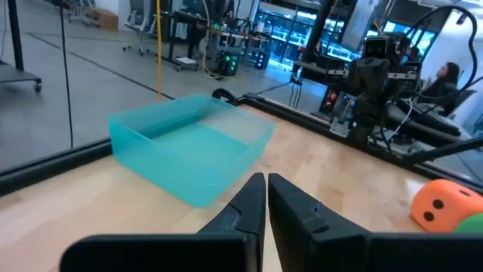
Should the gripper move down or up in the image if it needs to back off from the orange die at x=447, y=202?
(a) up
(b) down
(a) up
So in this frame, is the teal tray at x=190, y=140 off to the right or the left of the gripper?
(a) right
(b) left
(b) left
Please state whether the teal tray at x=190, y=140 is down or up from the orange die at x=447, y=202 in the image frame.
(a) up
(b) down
(a) up
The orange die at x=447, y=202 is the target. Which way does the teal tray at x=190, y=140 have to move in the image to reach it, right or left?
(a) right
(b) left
(a) right
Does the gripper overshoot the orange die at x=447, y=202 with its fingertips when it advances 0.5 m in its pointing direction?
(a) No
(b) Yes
(b) Yes
